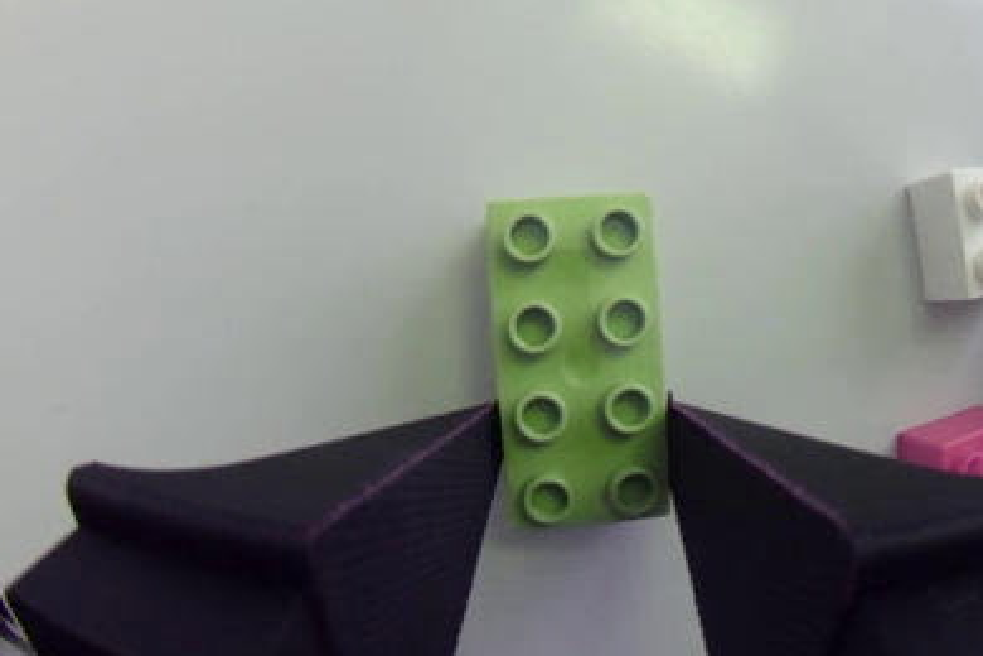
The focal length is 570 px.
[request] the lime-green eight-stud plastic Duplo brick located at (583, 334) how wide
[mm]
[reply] 30
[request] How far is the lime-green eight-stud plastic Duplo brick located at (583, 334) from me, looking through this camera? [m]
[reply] 0.104
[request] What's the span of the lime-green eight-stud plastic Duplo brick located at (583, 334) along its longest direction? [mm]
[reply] 61
